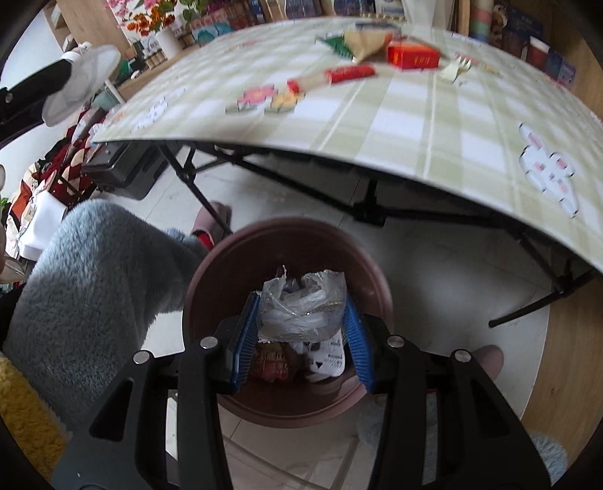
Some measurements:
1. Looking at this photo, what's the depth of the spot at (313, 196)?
about 0.33 metres
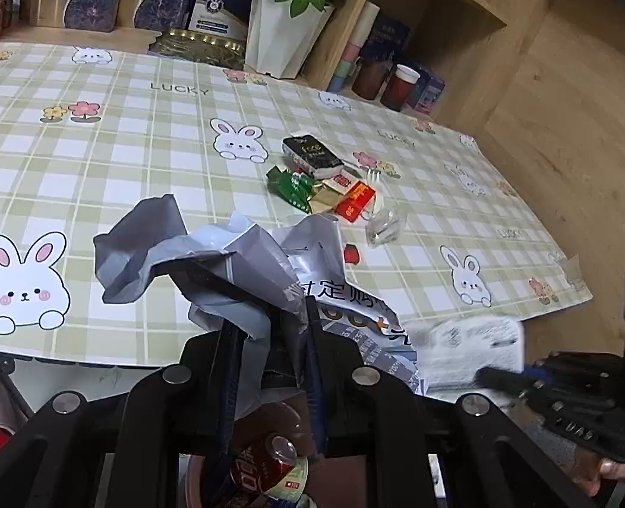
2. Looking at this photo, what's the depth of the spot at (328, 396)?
about 0.08 metres
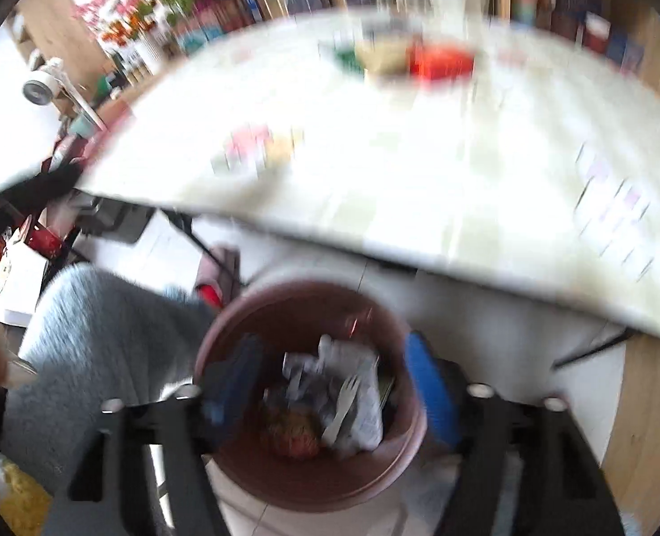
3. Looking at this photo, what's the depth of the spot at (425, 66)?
about 0.17 metres
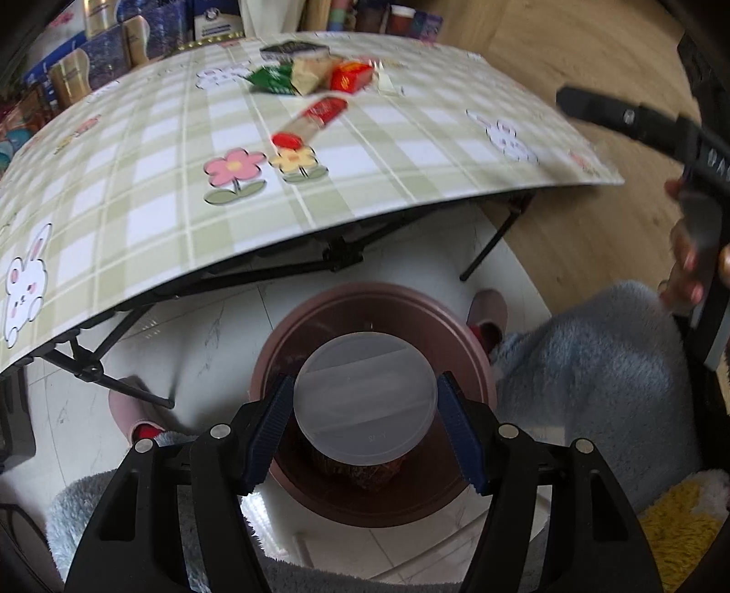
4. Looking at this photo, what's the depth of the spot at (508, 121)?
about 0.28 metres
